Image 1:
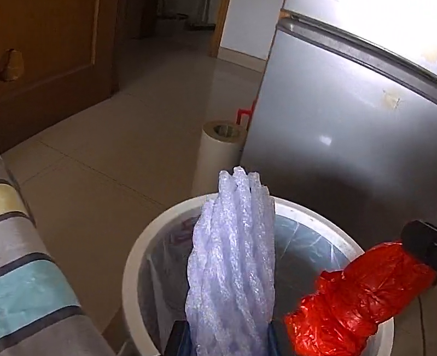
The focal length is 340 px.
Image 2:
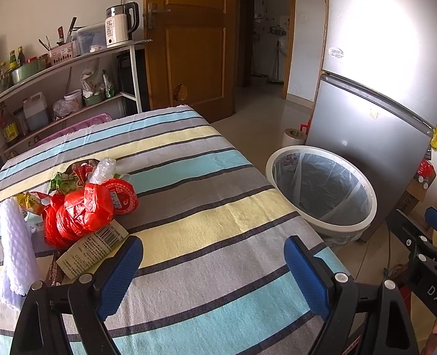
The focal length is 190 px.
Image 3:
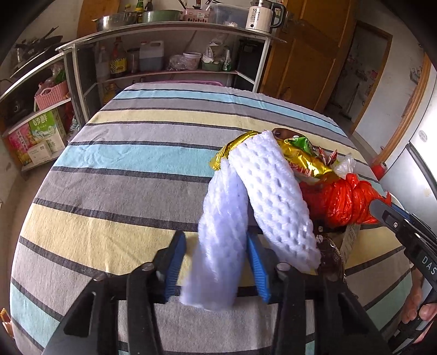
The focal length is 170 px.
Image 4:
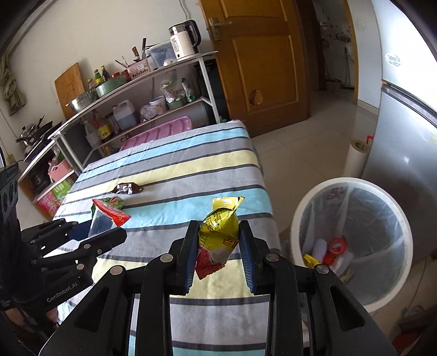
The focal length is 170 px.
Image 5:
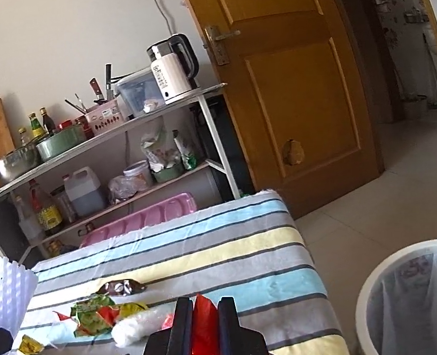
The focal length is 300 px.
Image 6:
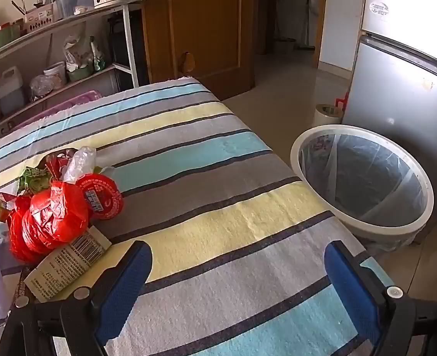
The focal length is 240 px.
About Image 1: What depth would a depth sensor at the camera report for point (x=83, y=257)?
Close to 32.3 inches.
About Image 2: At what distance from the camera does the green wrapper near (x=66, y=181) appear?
Depth: 7.7 inches.
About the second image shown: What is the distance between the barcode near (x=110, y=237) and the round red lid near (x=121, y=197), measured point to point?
Looks like 1.9 inches.
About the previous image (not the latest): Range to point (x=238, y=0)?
About 45.7 inches.
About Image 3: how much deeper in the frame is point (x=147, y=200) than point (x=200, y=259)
Approximately 1.7 inches.
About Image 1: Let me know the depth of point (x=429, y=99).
I'd estimate 18.6 inches.
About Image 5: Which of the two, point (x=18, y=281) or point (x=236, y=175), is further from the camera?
Point (x=236, y=175) is the more distant one.
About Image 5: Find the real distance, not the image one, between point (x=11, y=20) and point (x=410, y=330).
Around 77.7 inches, point to point.
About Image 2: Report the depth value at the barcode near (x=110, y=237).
About 6.6 inches from the camera.
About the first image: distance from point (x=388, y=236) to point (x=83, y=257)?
Roughly 29.1 inches in a straight line.
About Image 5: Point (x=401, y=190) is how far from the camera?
53.7 inches or so.
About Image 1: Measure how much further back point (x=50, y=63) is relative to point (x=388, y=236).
Roughly 21.4 inches farther from the camera.
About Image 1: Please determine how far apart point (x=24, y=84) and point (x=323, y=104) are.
Roughly 42.2 inches.
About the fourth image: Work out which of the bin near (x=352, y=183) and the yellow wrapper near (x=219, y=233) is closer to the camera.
Pretty sure it's the yellow wrapper.
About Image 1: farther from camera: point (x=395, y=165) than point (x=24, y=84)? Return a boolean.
false
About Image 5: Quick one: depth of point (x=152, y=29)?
Estimated at 55.6 inches.
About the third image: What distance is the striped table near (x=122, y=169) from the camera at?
Close to 6.2 inches.
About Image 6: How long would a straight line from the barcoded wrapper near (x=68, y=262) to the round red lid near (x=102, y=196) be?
Somewhere around 2.6 inches.
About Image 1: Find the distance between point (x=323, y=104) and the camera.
22.9 inches, roughly.
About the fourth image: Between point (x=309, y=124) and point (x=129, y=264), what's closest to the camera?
Pretty sure it's point (x=129, y=264).
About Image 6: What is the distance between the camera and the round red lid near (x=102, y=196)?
It's about 7.5 inches away.
